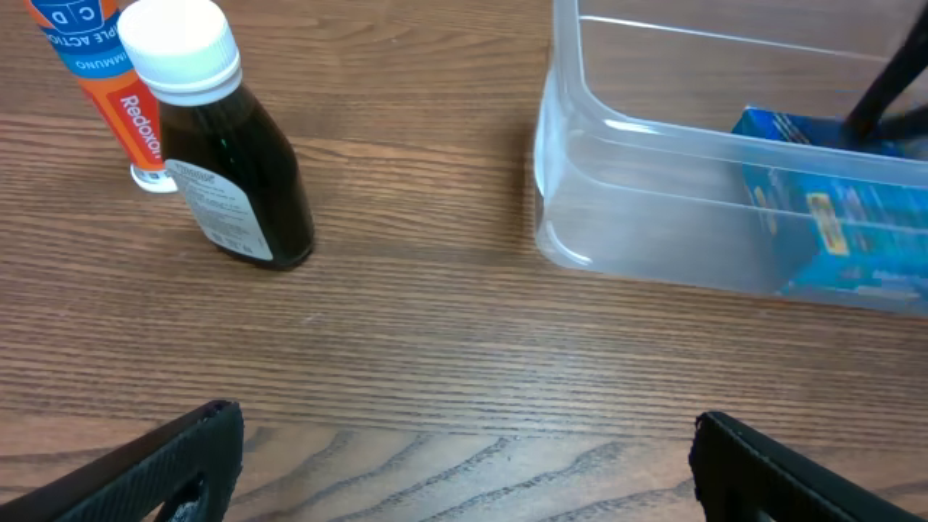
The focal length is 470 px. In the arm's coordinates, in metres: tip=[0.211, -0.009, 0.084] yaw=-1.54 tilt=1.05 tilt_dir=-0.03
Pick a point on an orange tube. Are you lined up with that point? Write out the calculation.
Orange tube: pixel (93, 73)
Spot straight below the gripper: (435, 497)
Gap right in the image ≈ -0.146 m
Gap up in the image ≈ 0.141 m
Image right, in the arm's axes = (cos(yaw), sin(yaw)) = (cos(-1.54), sin(-1.54)) = (0.031, -1.000)
Image up, in the arm's axes = (-sin(yaw), cos(yaw)) = (1.000, 0.031)
Move = gap right × image right + gap up × image up = -0.146 × (0.031, -1.000) + 0.141 × (1.000, 0.031) = (0.136, 0.150) m
Target = tip + move = (0.211, -0.009) + (0.136, 0.150) = (0.347, 0.141) m
Length of the move = √(0.136² + 0.150²) = 0.202 m
Lined up (within 0.02 m)? 0.202 ≥ 0.02, so no
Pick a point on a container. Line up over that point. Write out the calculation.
Container: pixel (654, 218)
Spot straight below the gripper: (435, 497)
Gap right in the image ≈ 0.086 m
Gap up in the image ≈ 0.102 m
Image right, in the arm's axes = (cos(yaw), sin(yaw)) = (cos(-1.54), sin(-1.54)) = (0.031, -1.000)
Image up, in the arm's axes = (-sin(yaw), cos(yaw)) = (1.000, 0.031)
Move = gap right × image right + gap up × image up = 0.086 × (0.031, -1.000) + 0.102 × (1.000, 0.031) = (0.105, -0.083) m
Target = tip + move = (0.211, -0.009) + (0.105, -0.083) = (0.316, -0.092) m
Length of the move = √(0.105² + (-0.083)²) = 0.134 m
Already lined up (within 0.02 m)? 0.134 ≥ 0.02, so no
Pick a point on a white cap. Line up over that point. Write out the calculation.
White cap: pixel (181, 50)
Spot straight below the gripper: (435, 497)
Gap right in the image ≈ -0.084 m
Gap up in the image ≈ 0.101 m
Image right, in the arm's axes = (cos(yaw), sin(yaw)) = (cos(-1.54), sin(-1.54)) = (0.031, -1.000)
Image up, in the arm's axes = (-sin(yaw), cos(yaw)) = (1.000, 0.031)
Move = gap right × image right + gap up × image up = -0.084 × (0.031, -1.000) + 0.101 × (1.000, 0.031) = (0.098, 0.087) m
Target = tip + move = (0.211, -0.009) + (0.098, 0.087) = (0.309, 0.078) m
Length of the move = √(0.098² + 0.087²) = 0.131 m
Already lined up (within 0.02 m)? 0.131 ≥ 0.02, so no
